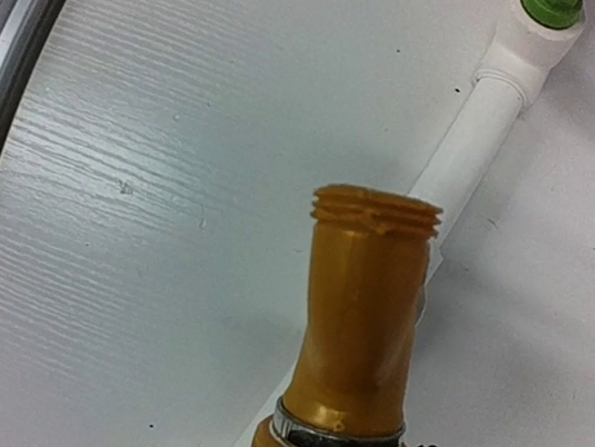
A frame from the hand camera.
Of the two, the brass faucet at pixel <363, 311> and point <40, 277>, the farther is point <40, 277>.
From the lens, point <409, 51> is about 20.9 cm away.
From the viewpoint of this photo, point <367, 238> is 7.3 cm away.
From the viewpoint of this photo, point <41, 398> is 19.6 cm away.
